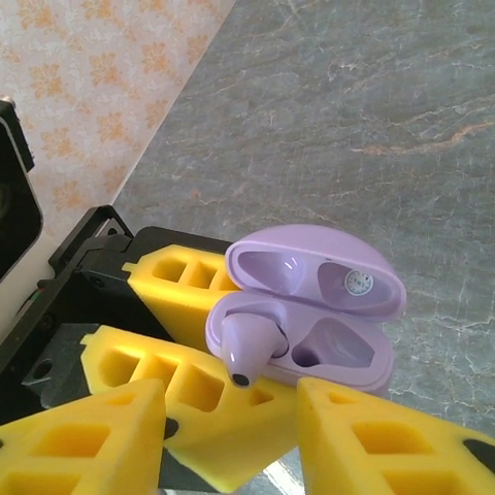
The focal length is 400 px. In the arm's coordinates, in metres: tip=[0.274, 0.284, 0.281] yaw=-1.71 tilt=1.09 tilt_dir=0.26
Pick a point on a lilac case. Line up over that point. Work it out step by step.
Lilac case: pixel (364, 361)
Spot straight below the gripper: (244, 398)
Gap right in the image ≈ 0.026 m
Gap up in the image ≈ 0.009 m
Image right, in the arm's axes = (cos(yaw), sin(yaw)) = (cos(-1.71), sin(-1.71)) = (-0.139, -0.990)
Image up, in the arm's axes = (-sin(yaw), cos(yaw)) = (0.990, -0.139)
Move = gap right × image right + gap up × image up = 0.026 × (-0.139, -0.990) + 0.009 × (0.990, -0.139) = (0.005, -0.027) m
Goal = tip + move = (0.274, 0.284) + (0.005, -0.027) = (0.279, 0.257) m
Length of the move = √(0.005² + (-0.027)²) = 0.027 m
Lined up to begin with (within 0.02 m)? 0.027 ≥ 0.02, so no
